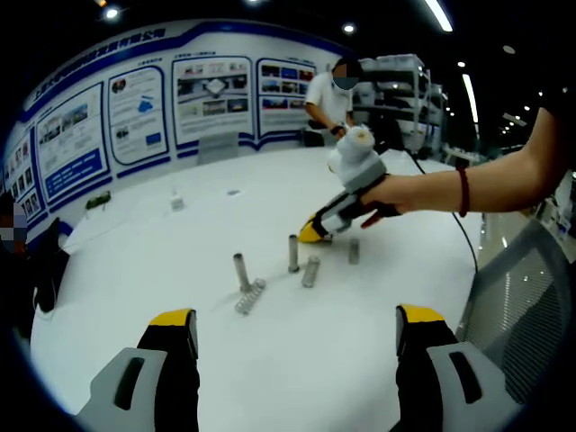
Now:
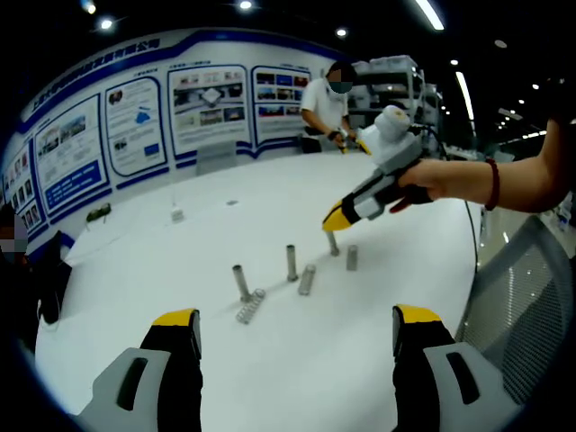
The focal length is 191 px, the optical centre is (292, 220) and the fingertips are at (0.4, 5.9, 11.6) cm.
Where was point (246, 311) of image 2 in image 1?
[246, 301]
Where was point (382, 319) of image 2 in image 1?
[383, 315]
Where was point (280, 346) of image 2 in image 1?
[280, 339]
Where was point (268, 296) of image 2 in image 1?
[269, 287]
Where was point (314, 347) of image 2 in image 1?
[315, 341]
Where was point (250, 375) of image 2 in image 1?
[249, 369]
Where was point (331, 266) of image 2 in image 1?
[334, 259]
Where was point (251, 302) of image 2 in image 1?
[251, 293]
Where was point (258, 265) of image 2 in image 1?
[260, 254]
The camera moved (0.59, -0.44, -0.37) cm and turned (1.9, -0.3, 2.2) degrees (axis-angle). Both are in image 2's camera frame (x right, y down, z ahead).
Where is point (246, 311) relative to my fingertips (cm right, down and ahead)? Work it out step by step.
Same point in image 1: (246, 301)
Lens distortion: small
Corrected for the turn = (246, 301) rotated by (-1.9, 0.3, -2.2) degrees = (250, 310)
Parallax in x = 250 - 246 = 4 px, too small to triangulate
Estimated depth ≈ 21.6 cm
Right of the camera ≈ -5.7 cm
Down from the camera ≈ 11.4 cm
Offset = (right, down, depth) - fingertips = (-5.7, 11.4, 21.6) - (0.4, 5.9, 11.6) = (-6.1, 5.5, 10.0) cm
Between the fingers? no
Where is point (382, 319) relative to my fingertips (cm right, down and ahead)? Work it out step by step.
Same point in image 1: (383, 315)
Lens distortion: too large to triangulate
Estimated depth ≈ 19.3 cm
Right of the camera ≈ 11.0 cm
Down from the camera ≈ 12.1 cm
Offset = (right, down, depth) - fingertips = (11.0, 12.1, 19.3) - (0.4, 5.9, 11.6) = (10.6, 6.2, 7.7) cm
Between the fingers? no
